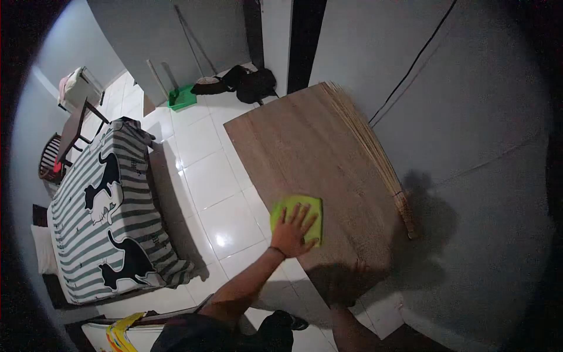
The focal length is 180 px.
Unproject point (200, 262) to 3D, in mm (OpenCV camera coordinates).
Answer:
(-643, 669, 1154)

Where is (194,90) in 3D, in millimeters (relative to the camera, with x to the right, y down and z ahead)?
(-986, -926, 1639)

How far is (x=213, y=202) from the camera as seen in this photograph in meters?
1.336

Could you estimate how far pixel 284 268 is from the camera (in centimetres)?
120.1

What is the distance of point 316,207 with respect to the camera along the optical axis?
0.567 m

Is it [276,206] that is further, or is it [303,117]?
[303,117]

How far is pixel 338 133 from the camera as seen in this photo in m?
0.642

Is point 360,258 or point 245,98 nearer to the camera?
point 360,258

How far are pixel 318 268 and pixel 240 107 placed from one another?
150.0cm

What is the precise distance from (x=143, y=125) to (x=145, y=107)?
0.283 metres

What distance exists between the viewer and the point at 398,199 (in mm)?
564

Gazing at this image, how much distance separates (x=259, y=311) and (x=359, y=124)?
4.537 ft

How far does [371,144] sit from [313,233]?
404 millimetres

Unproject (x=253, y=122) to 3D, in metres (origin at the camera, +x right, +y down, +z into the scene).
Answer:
(-0.120, -0.200, 0.654)

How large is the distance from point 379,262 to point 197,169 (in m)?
1.445

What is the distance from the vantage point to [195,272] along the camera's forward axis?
3.561ft

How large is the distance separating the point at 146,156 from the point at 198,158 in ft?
1.611

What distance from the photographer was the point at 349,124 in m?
0.656

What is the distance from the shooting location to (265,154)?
2.008 ft

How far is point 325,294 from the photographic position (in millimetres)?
501

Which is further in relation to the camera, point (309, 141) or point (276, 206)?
point (309, 141)
